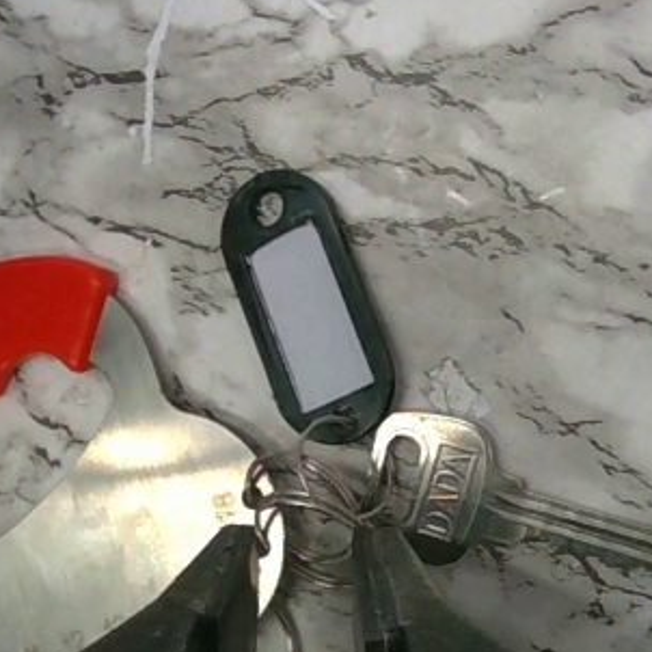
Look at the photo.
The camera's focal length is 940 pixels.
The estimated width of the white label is 1.3 cm.
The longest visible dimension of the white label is 3.0 cm.
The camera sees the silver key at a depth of 15.4 cm.
